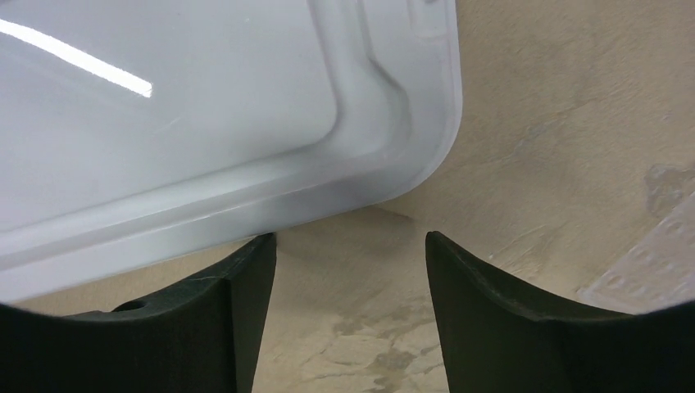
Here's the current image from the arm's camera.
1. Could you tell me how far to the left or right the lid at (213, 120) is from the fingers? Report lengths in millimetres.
Roughly 47 millimetres left for the lid at (213, 120).
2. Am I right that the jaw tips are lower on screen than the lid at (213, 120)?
Yes.
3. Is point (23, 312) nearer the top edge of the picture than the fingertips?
No.
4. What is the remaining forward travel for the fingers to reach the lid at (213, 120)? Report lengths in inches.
The lid at (213, 120): 0.7 inches.
